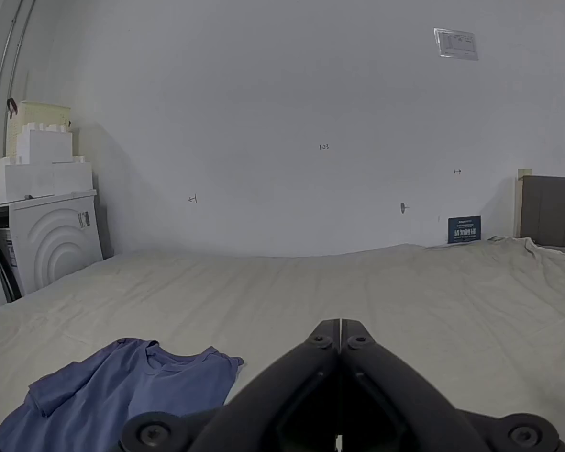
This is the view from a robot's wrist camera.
### Find the depth of the point at (437,124). No need to be exact.
Approx. 1000 millimeters.

### I want to know how far the point at (480,67) is from the camera. No need to be exact.
Approx. 892 millimeters.

### Report the depth value at the point at (437,270). No need to be exact.
Approx. 775 millimeters.

